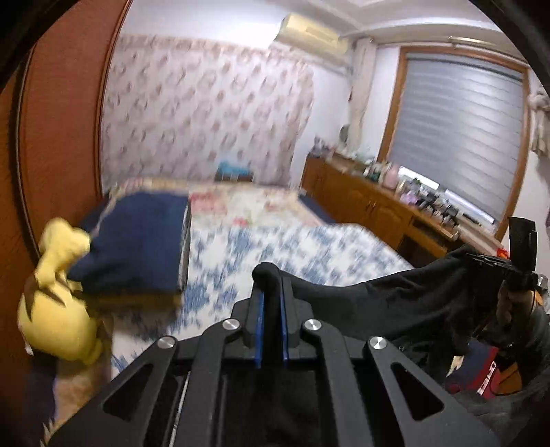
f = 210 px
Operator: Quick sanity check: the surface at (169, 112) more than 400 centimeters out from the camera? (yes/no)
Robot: no
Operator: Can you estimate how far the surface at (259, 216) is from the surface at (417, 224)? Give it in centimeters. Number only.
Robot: 116.3
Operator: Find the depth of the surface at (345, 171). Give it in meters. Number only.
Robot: 1.914
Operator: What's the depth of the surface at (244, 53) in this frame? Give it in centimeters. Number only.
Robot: 156.3
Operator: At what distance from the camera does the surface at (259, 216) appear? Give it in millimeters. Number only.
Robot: 1240
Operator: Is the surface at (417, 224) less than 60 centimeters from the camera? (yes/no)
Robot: no
